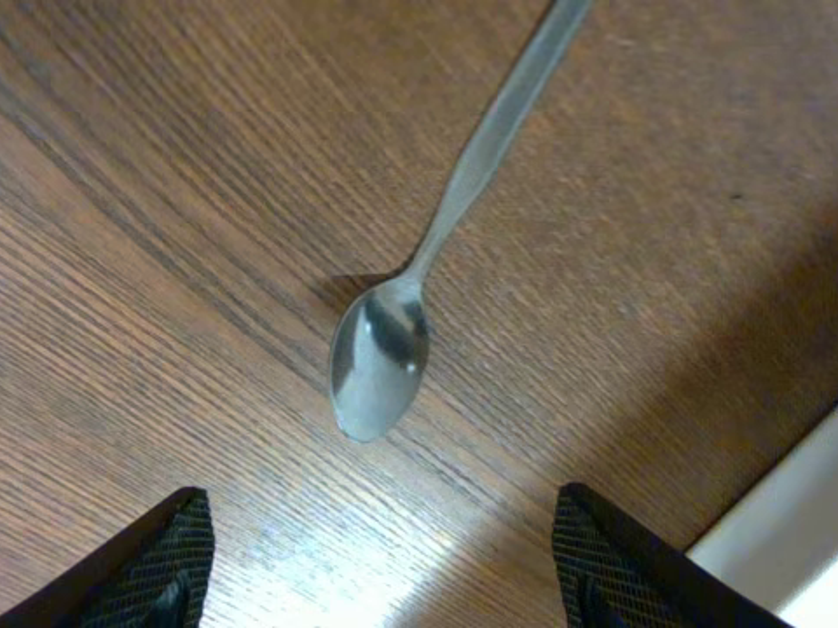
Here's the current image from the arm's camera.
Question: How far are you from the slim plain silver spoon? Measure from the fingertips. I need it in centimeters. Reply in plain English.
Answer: Around 5.3 centimeters to the slim plain silver spoon.

